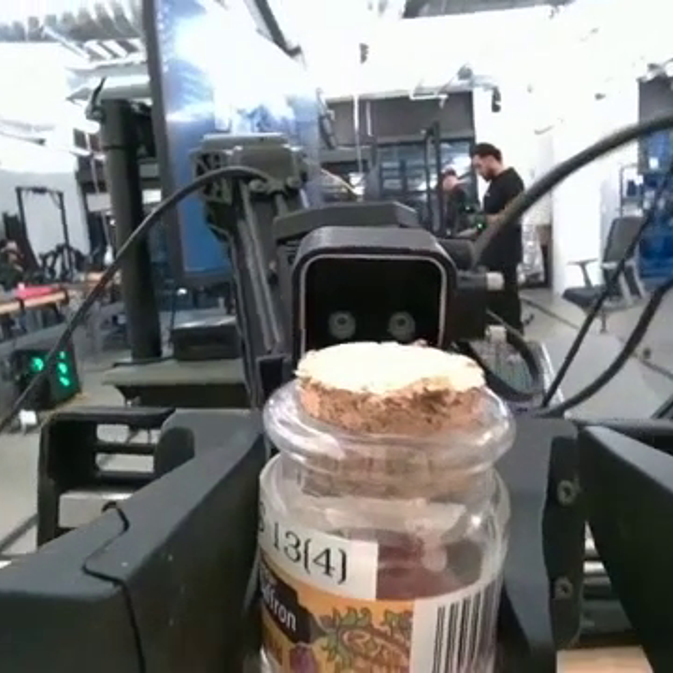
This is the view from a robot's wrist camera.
From the tips of the fingers, how far is it to the jar near <382, 503> (cm)? -> 2.9 cm
